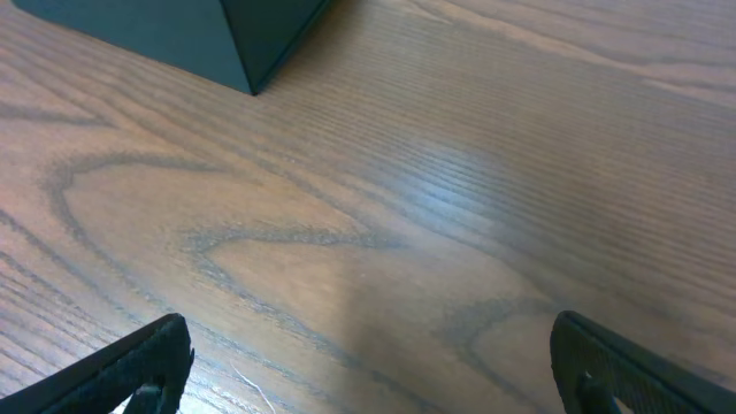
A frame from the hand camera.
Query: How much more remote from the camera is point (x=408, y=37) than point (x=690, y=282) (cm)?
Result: My estimate is 8.0 cm.
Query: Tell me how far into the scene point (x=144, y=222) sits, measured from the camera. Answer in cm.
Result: 20.1 cm.
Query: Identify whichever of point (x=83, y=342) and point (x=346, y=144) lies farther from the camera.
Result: My answer is point (x=346, y=144).
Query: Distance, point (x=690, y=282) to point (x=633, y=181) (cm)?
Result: It's about 6.2 cm.
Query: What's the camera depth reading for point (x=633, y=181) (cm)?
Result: Around 22.0 cm.
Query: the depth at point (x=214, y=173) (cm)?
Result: 21.6 cm or so.
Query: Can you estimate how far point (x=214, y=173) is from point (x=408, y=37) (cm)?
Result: Around 16.8 cm.
